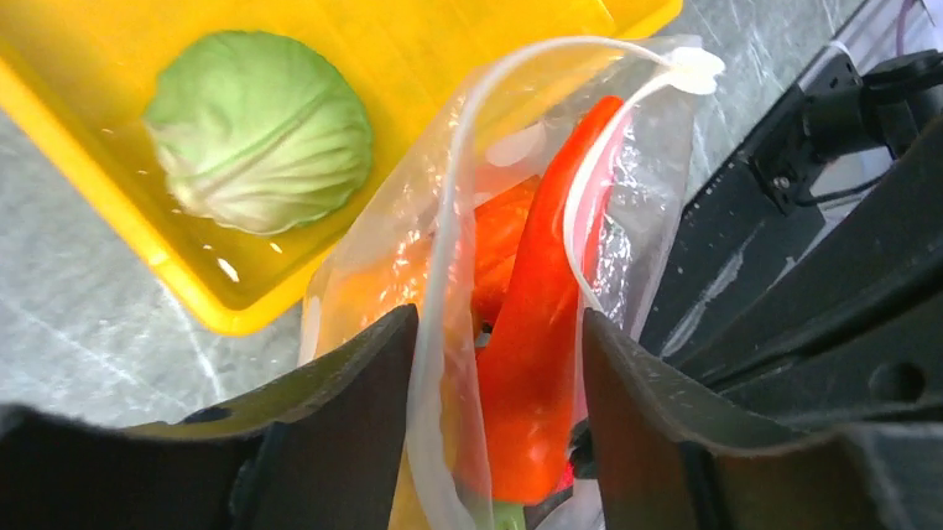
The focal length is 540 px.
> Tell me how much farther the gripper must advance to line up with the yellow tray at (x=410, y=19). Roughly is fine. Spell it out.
ten inches
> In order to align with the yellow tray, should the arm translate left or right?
left
